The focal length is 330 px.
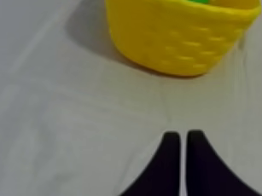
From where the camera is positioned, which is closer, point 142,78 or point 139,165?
point 139,165

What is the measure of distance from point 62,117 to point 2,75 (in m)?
0.102

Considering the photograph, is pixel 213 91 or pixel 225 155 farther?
pixel 213 91

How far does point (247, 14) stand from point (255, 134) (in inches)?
5.63

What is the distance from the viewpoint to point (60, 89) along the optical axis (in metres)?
0.385

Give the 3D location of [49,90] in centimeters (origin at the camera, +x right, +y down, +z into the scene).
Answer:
(-9.6, -0.8, 38.2)

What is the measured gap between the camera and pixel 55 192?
0.962 feet

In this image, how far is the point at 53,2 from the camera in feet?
1.663

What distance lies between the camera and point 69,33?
461 millimetres

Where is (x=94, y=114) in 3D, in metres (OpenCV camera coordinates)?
(-0.041, 0.018, 0.367)

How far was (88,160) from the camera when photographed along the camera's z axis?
32.3 centimetres

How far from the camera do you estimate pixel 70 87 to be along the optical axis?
39.1 centimetres

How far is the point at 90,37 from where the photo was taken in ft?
1.506

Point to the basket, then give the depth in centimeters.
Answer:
(174,35), 36.3 centimeters

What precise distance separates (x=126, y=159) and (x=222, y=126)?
12.4 cm

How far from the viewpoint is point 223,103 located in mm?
405

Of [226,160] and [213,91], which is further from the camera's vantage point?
[213,91]

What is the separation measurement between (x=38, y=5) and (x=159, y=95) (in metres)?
0.253
